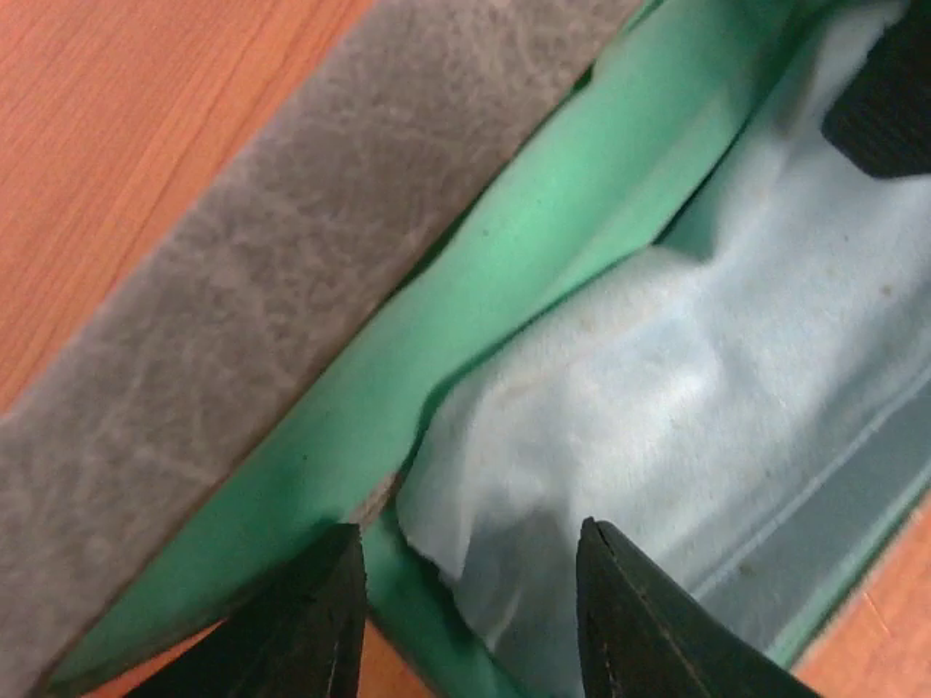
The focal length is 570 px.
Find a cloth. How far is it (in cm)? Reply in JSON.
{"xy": [713, 400], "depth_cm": 10.4}
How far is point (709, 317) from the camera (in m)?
0.105
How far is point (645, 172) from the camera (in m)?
0.099
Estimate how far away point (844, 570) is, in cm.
8.2
